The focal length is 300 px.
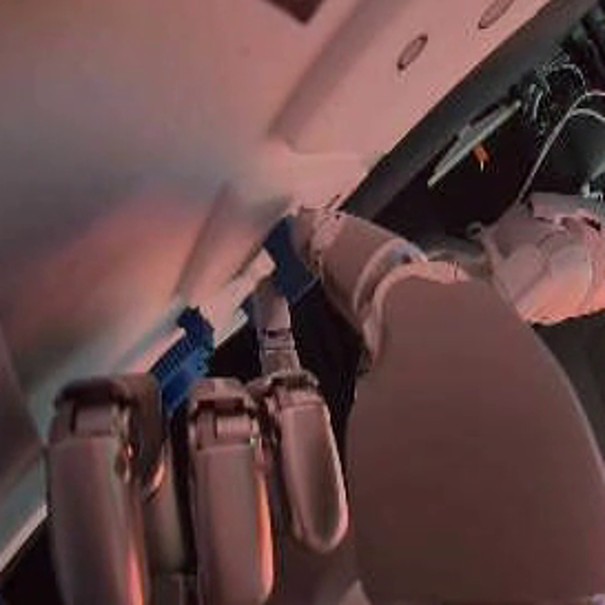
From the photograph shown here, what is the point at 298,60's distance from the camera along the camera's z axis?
68 mm

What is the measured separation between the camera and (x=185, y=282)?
11.4 cm

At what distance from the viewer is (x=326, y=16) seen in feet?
0.20

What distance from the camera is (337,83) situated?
0.242 feet

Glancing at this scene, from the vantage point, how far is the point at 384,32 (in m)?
0.06

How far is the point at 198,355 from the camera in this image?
17.9 cm

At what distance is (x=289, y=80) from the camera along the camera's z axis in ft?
0.24

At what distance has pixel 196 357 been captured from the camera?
0.588 ft

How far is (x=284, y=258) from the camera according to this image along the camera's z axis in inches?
5.09
